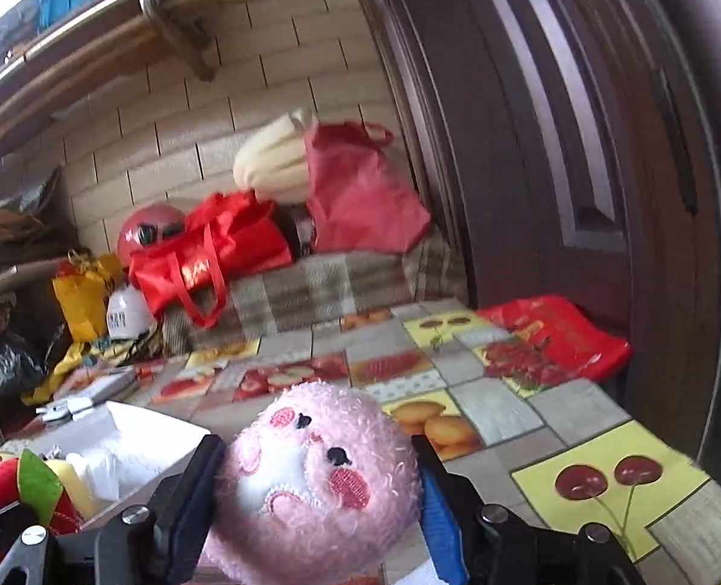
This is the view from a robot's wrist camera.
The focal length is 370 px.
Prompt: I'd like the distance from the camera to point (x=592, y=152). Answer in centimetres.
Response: 54.8 centimetres

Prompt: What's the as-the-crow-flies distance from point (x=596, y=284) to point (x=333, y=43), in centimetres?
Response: 109.7 centimetres

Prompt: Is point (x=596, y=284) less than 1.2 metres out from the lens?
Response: yes

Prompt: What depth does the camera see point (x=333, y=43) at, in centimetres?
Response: 108.7 centimetres

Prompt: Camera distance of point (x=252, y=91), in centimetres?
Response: 109.3 centimetres

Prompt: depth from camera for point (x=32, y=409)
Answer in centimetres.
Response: 92.1 centimetres

